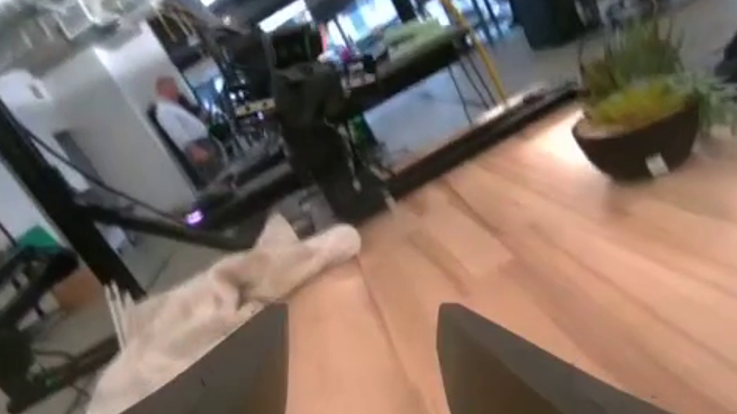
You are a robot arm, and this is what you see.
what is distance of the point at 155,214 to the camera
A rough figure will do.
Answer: 74 centimetres
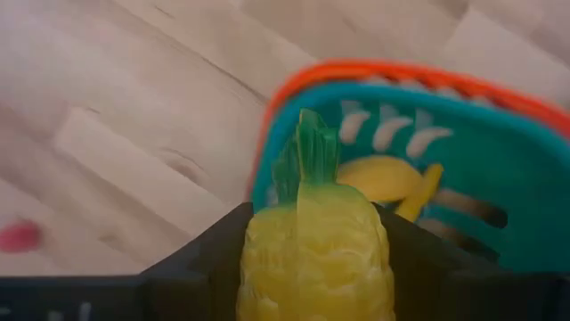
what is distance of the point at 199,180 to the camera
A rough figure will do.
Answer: 25 centimetres
